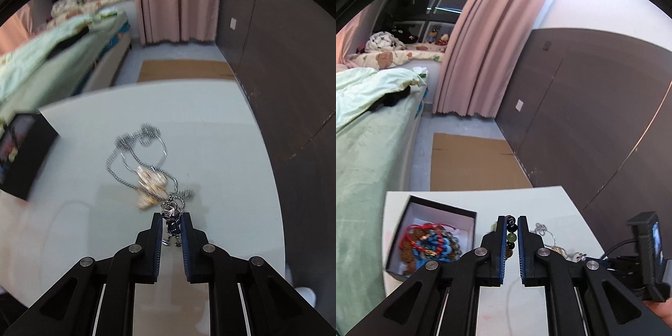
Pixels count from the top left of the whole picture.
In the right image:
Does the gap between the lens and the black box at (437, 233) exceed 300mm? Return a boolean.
False
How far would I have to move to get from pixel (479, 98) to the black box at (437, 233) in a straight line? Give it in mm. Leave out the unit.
1545
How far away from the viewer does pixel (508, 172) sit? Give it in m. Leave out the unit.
1.152
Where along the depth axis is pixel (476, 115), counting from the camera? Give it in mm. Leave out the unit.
1784
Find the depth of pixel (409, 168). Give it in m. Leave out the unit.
0.676
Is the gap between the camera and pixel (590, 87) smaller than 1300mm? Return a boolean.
True
